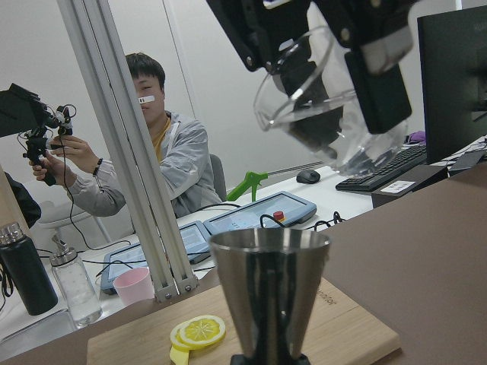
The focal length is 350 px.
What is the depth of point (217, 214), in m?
1.196
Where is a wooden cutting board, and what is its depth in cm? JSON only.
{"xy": [344, 334], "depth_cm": 39.0}
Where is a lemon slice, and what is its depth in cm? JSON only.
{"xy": [202, 331], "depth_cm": 43.7}
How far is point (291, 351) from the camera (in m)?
0.173
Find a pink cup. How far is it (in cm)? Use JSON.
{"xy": [125, 285], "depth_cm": 75.8}
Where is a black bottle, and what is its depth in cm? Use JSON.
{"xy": [20, 262], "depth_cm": 81.9}
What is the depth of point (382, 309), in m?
0.438
